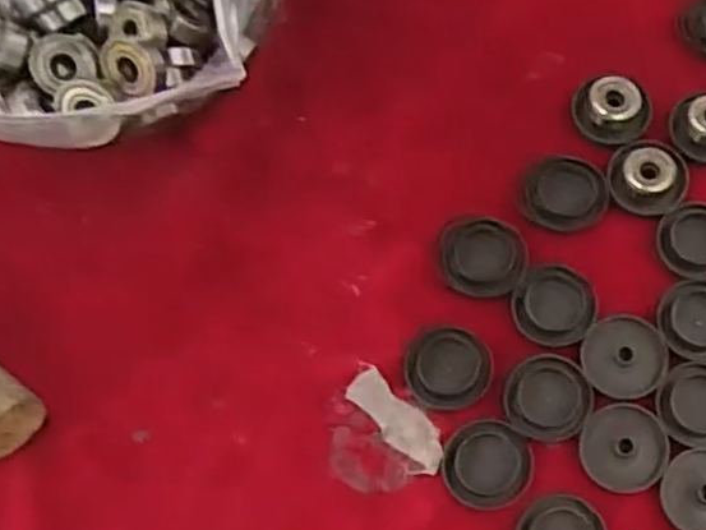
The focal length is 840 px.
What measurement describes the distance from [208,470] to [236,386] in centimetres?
3.3

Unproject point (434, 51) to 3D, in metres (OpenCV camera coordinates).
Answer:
(0.038, -0.092, 0.383)

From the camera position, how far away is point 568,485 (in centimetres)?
29.2

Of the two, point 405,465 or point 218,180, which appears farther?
point 218,180

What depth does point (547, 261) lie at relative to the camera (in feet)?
1.089

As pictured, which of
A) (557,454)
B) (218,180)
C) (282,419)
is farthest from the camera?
(218,180)

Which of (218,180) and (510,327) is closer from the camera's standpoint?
(510,327)

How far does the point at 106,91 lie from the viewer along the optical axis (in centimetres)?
32.3

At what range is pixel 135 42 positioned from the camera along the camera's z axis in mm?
313

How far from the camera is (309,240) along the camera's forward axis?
0.350 m

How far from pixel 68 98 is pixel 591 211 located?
0.190 metres

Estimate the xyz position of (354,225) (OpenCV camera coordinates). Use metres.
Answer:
(0.003, -0.015, 0.349)

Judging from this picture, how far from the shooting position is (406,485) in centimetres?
30.8

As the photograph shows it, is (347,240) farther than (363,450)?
Yes

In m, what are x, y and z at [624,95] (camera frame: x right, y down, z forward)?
(0.113, -0.071, 0.344)

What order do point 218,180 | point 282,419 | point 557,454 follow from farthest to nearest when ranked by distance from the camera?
point 218,180 > point 282,419 > point 557,454

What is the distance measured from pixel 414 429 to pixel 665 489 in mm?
97

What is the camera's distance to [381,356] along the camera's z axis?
0.330 meters

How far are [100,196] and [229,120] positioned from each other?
2.44 inches

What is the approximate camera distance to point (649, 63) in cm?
36.2

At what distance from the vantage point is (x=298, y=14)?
399mm

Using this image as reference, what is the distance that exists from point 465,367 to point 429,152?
96 millimetres

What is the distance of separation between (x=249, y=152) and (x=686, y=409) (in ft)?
0.667
